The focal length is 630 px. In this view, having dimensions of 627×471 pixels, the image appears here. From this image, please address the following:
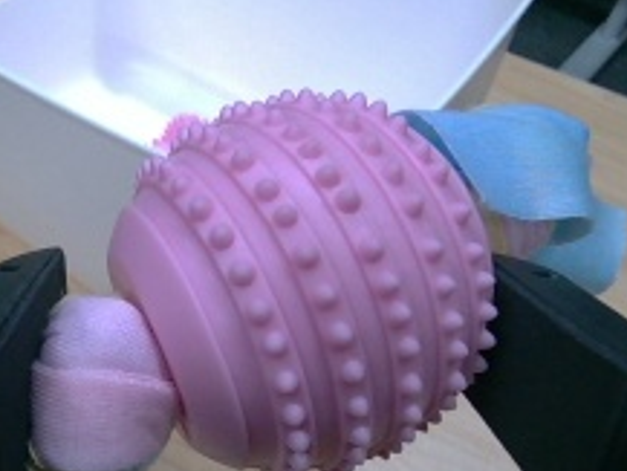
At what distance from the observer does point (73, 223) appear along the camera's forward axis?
0.834ft

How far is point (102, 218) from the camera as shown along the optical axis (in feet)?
0.76

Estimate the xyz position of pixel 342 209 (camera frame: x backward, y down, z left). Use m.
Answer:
(-0.075, -0.003, -0.003)

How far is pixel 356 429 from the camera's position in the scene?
0.08m

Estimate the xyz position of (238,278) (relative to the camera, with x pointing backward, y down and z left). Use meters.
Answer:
(-0.071, 0.005, 0.009)

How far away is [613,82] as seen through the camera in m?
1.60

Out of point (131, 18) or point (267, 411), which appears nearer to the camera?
point (267, 411)

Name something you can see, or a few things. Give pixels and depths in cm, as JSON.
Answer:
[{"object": "pink studded ball toy", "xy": [313, 278], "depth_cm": 7.2}, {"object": "white bin", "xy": [39, 114], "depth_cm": 20.1}]

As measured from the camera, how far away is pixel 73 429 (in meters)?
0.07

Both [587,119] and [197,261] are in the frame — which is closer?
[197,261]

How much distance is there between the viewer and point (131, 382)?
75mm

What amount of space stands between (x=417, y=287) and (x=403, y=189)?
12 millimetres

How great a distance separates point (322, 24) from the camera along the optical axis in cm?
34.8

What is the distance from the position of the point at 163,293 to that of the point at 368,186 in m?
0.03

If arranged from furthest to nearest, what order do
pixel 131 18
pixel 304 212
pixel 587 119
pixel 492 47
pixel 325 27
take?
pixel 587 119
pixel 131 18
pixel 325 27
pixel 492 47
pixel 304 212

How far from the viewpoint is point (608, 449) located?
74 mm

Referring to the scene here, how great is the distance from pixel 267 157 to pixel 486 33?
0.25 m

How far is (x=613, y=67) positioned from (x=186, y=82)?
1.49 meters
